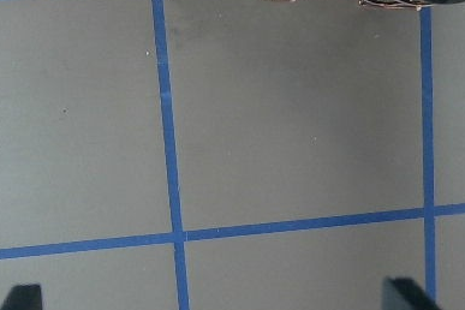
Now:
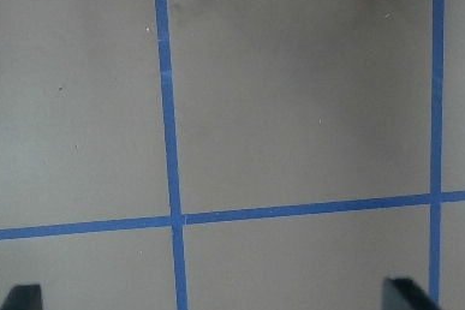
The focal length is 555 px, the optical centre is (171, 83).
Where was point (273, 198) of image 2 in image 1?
[271, 214]
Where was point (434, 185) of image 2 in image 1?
[427, 199]
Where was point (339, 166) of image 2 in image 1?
[334, 182]
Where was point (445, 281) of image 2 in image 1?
[441, 292]
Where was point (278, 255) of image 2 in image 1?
[277, 270]
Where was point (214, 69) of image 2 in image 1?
[211, 89]
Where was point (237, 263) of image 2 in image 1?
[237, 278]
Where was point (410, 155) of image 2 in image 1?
[403, 170]
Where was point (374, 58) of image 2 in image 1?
[365, 77]
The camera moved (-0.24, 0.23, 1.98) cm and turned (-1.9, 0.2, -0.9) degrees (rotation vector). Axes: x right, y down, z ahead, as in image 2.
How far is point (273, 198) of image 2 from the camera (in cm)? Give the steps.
In image 1: (271, 214)
Lens distortion: small
Without the rotation = (271, 214) rotated by (1.9, -0.2, 0.9) degrees = (266, 196)
Shift in x = 266 - 273 = -7 px, too small to triangulate
Depth by eye ~ 50.6 cm
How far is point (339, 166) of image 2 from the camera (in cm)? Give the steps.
In image 1: (334, 182)
Lens distortion: small
Without the rotation = (334, 182) rotated by (1.9, -0.2, 0.9) degrees = (330, 166)
Shift in x = 330 - 339 = -9 px, too small to triangulate
Depth by eye ~ 50.2 cm
